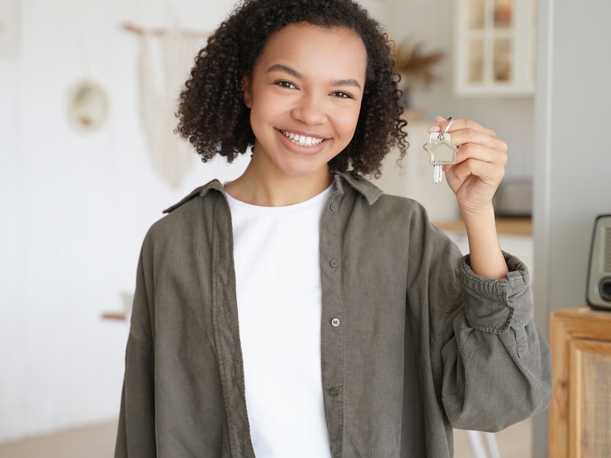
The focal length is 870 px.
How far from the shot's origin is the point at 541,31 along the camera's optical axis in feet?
7.14

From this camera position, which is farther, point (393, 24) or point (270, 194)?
point (393, 24)

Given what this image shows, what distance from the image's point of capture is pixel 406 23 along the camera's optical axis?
6.46 meters

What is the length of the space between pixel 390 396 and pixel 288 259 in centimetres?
26

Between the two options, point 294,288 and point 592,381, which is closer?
point 294,288

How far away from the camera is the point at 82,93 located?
4671mm

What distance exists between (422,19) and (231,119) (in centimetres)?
511

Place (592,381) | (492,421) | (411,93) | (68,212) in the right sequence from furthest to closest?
1. (411,93)
2. (68,212)
3. (592,381)
4. (492,421)

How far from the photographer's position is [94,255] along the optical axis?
478cm

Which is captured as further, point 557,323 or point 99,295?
point 99,295

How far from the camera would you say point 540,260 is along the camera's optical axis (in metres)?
2.21

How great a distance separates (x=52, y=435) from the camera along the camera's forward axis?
14.9 feet

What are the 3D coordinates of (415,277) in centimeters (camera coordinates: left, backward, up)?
(-17, -133, -7)

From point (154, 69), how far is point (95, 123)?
1.59 feet

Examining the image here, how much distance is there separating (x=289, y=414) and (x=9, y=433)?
356cm

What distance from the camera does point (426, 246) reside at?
4.38 ft

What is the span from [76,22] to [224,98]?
345 cm

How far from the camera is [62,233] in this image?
4628 mm

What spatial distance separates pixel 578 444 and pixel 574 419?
0.05 metres

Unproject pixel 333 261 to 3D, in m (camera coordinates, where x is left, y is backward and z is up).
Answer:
(-0.04, -1.33, -0.05)

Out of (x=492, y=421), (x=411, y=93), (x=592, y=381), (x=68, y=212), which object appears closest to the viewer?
(x=492, y=421)

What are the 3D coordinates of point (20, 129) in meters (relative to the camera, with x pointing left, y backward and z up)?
(1.47, -4.42, 0.52)

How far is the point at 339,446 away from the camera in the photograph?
1.28 m
